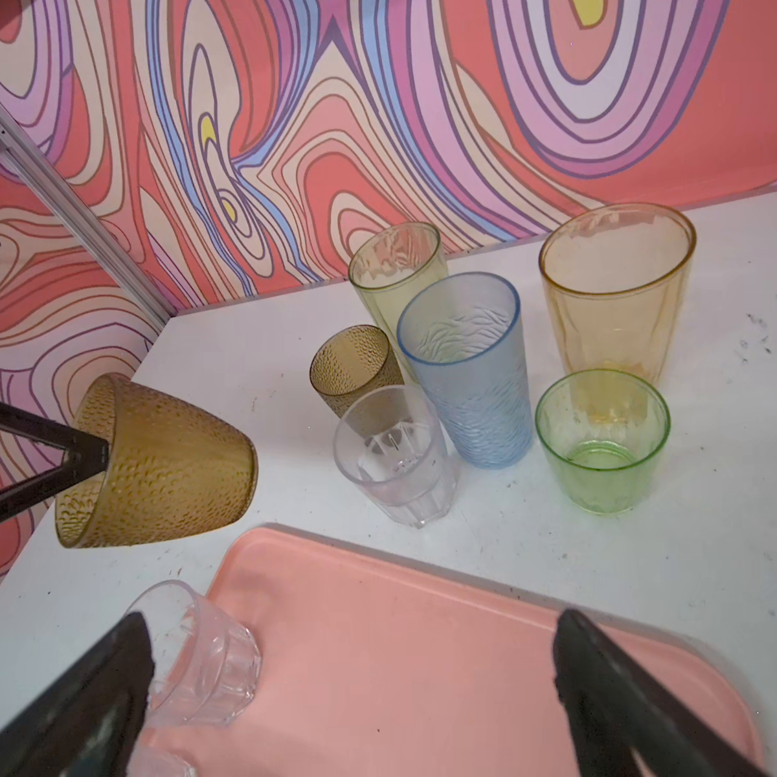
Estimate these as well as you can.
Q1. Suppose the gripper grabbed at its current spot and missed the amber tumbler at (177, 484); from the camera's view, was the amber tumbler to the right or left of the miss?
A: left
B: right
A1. A

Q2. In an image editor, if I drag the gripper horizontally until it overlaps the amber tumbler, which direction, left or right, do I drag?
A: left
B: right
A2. A

